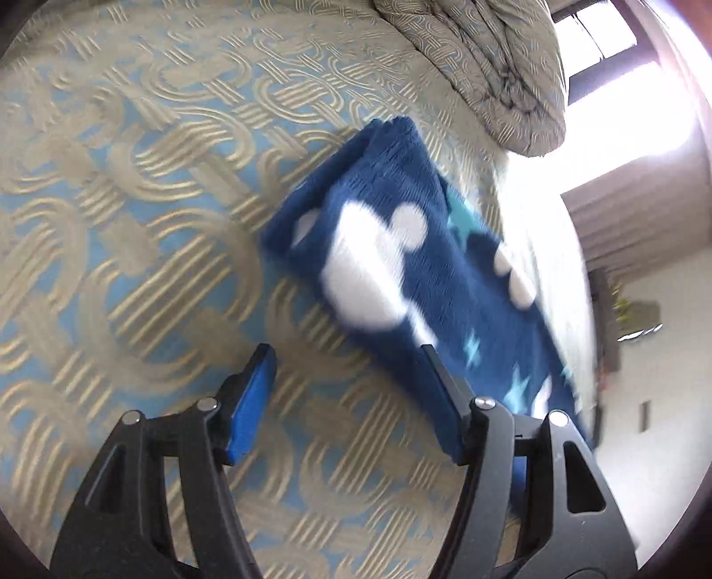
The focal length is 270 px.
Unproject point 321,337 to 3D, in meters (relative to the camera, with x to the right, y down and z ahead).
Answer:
(-0.014, 0.027, 0.139)

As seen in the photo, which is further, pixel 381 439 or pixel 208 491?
pixel 381 439

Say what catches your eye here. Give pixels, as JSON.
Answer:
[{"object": "pants", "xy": [401, 250]}]

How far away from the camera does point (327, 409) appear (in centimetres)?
13.0

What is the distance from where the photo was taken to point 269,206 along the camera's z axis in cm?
14.0

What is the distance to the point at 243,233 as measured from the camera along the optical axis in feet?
0.419

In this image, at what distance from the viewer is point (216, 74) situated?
13.7 cm

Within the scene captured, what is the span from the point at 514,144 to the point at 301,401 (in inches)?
28.99

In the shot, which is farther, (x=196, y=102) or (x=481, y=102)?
(x=481, y=102)

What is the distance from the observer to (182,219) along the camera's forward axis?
4.32 inches

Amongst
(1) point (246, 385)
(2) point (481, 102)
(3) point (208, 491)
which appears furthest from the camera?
(2) point (481, 102)

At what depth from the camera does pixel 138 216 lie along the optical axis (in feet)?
0.316

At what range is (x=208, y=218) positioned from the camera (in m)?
0.118

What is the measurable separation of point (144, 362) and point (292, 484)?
0.089 metres

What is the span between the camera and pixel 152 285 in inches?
3.78

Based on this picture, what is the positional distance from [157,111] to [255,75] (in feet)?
0.289

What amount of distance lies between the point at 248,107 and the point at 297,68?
0.089m

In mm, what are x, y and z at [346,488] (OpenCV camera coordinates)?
(-1, 112, 122)
